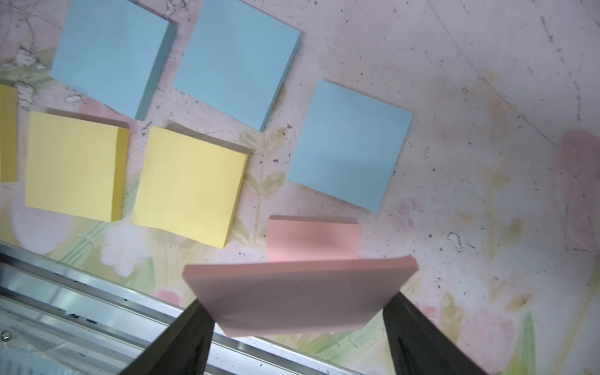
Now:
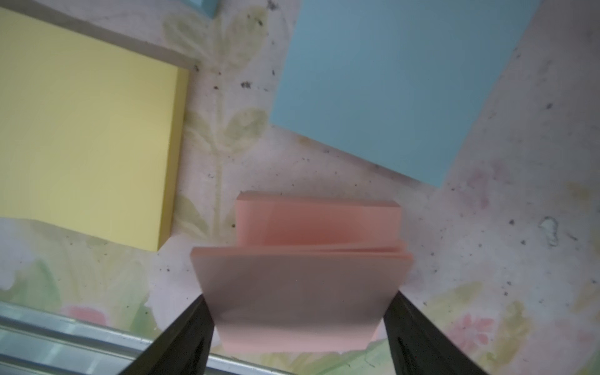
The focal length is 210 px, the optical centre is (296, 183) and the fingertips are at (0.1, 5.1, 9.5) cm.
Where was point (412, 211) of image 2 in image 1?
[367, 227]
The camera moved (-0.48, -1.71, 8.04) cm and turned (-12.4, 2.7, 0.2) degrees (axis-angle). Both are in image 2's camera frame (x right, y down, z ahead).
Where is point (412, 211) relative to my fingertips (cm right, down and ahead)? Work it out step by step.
Same point in image 1: (367, 227)
Lens distortion: small
With the camera's turn undone = (367, 227) rotated by (12.4, -2.7, -0.2) degrees = (355, 180)
Disparity in x = 355 - 412 = -57 px
Pixels from centre = 355 - 296 = 59 px
Depth = (focal length · move right - pixels from centre · move ahead) / disparity = (210 · (-0.48) - 59 · 8.04) / (-57) = (-100.8 - 474.36) / (-57) = -575.16 / (-57) = 10.1 cm
Right of the camera = (x - centre x) · depth / focal length = (412 - 296) · 10.1 / 210 = 5.6 cm
Down from the camera = (y - centre y) · depth / focal length = (211 - 183) · 10.1 / 210 = 1.3 cm
Offset = (right, down, depth) - fingertips = (5.6, 1.3, 10.1) - (0.1, 5.1, 9.5) = (5.5, -3.8, 0.6) cm
If I closed now, would that point be between the fingertips? no
